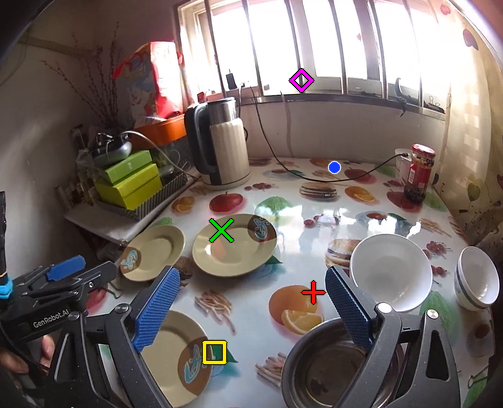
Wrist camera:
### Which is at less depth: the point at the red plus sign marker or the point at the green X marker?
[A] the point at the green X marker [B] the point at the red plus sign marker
[B]

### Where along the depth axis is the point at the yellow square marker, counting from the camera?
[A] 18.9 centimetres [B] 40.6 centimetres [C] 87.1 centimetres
[A]

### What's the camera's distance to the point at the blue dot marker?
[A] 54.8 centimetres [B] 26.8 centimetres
[A]

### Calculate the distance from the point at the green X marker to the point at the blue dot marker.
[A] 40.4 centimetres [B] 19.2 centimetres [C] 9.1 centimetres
[A]

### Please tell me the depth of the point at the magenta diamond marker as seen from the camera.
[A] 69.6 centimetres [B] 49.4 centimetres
[B]

